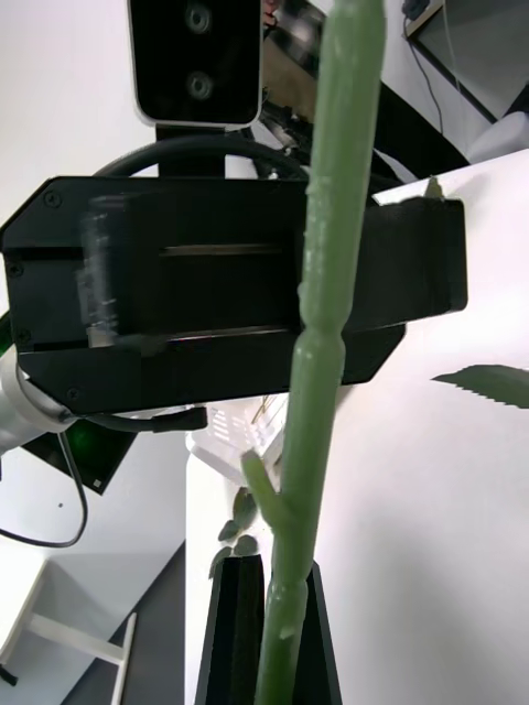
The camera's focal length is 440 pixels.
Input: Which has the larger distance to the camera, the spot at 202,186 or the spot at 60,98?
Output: The more distant is the spot at 60,98.
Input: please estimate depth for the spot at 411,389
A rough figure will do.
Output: Roughly 0.43 metres from the viewpoint.
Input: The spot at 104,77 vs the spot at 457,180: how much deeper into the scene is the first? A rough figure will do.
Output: The spot at 104,77 is 1.27 metres farther back.
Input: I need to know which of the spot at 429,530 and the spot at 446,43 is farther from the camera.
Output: The spot at 446,43 sits farther back.
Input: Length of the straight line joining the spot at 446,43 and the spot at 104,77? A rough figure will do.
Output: Approximately 1.59 metres.
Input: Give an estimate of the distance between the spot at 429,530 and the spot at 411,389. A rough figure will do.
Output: It comes to 0.15 metres.
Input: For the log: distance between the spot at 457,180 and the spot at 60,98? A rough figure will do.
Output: They're about 1.93 metres apart.
